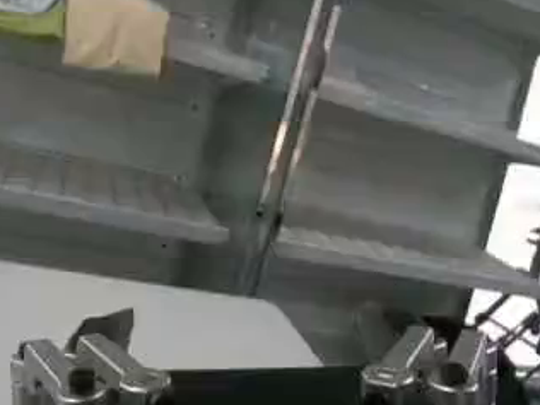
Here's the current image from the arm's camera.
| point 19,139 depth | 1.41 m |
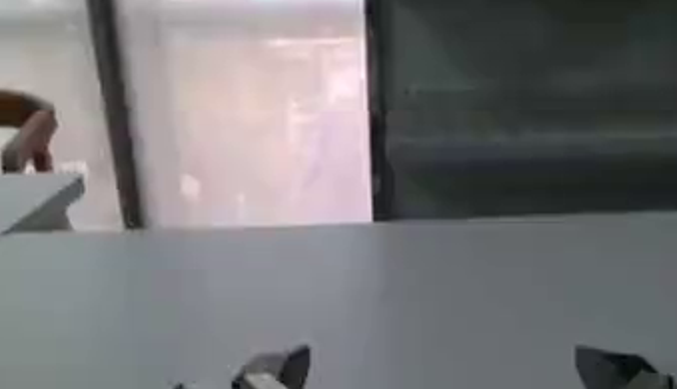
| point 472,152 depth | 1.14 m |
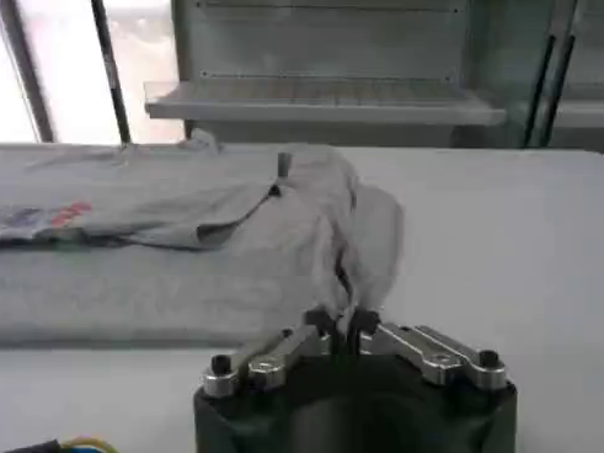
| point 26,90 depth | 1.69 m |
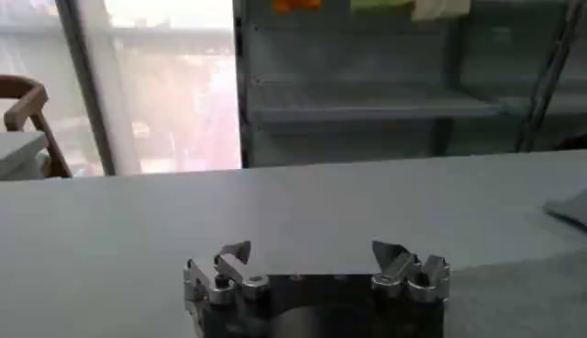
| point 271,20 depth | 1.18 m |
